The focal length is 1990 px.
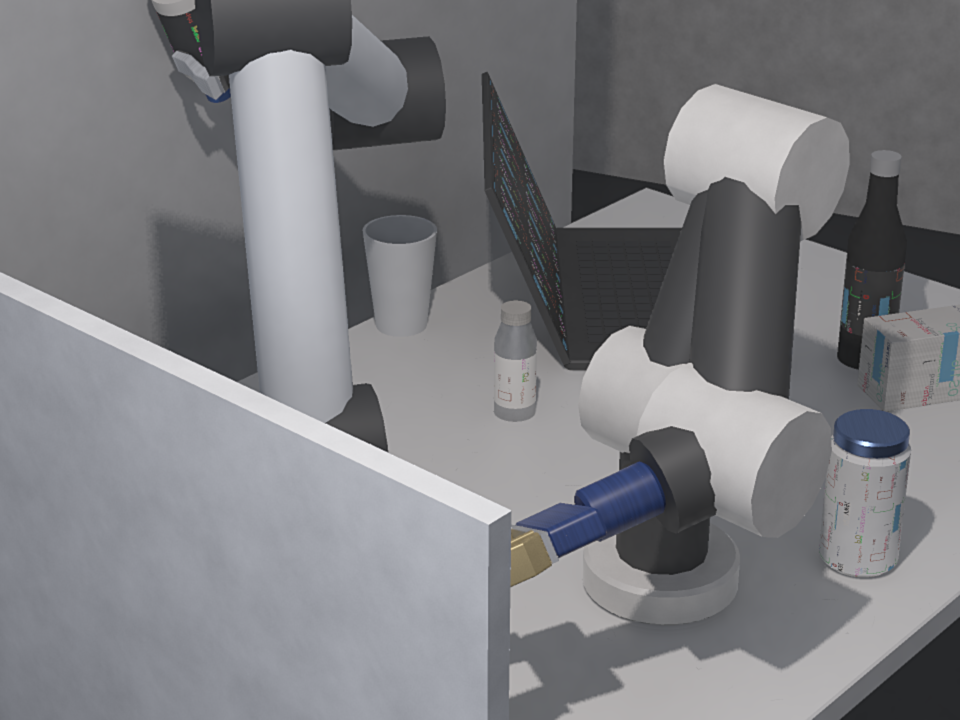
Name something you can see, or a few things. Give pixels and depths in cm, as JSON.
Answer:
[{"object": "cup", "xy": [400, 272], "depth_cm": 212.0}, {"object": "jar", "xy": [865, 493], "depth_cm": 170.7}]

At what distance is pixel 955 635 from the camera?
9.684ft

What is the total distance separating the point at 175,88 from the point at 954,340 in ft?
2.743

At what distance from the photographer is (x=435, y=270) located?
2.477 metres

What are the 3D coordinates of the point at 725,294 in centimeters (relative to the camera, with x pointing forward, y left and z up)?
(155.4, -19.2, 5.1)

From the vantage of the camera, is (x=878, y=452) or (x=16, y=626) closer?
(x=16, y=626)

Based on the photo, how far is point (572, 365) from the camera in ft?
6.863

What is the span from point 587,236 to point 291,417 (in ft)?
3.855

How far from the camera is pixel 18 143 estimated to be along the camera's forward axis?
192.6cm

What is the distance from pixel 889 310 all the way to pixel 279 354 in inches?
29.80

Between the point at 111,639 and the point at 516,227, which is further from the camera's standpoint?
the point at 516,227

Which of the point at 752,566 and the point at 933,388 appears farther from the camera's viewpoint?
the point at 933,388

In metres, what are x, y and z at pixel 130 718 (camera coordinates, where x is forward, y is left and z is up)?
(1.486, 0.261, -0.268)

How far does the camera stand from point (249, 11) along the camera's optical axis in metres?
1.513

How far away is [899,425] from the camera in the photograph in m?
1.716

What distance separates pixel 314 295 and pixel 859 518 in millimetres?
515

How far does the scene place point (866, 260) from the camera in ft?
6.704

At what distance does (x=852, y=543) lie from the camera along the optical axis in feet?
5.685
